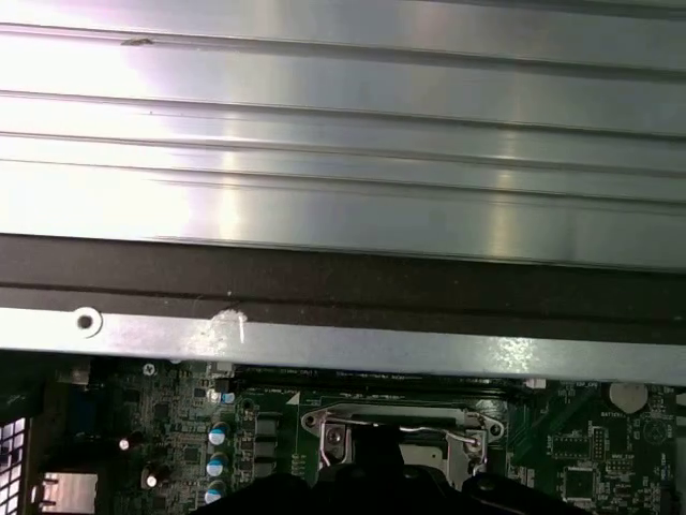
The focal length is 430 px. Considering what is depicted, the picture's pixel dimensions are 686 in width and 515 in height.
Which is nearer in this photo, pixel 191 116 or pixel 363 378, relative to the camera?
pixel 363 378

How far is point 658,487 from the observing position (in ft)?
0.711

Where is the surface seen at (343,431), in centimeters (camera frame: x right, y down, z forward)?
(0.0, 8.3, 20.9)

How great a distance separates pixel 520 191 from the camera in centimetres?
24.5

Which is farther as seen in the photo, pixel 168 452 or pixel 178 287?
pixel 168 452

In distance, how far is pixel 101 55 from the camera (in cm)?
23.9

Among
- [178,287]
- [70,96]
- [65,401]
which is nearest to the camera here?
[178,287]

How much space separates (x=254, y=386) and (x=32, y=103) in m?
0.203

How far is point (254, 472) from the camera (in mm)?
205

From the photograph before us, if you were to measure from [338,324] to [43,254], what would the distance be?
0.048 meters

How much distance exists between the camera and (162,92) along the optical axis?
0.240 m

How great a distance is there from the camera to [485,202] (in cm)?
24.6

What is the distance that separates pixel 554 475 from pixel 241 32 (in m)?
0.294

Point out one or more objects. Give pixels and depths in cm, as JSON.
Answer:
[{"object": "case wall", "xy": [322, 334], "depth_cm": 6.8}]

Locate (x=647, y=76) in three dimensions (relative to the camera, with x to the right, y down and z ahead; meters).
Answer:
(0.177, -0.108, 0.243)

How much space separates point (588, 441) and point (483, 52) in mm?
220

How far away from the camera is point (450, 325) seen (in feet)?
0.226

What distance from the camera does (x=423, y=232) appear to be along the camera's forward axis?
24.9 cm
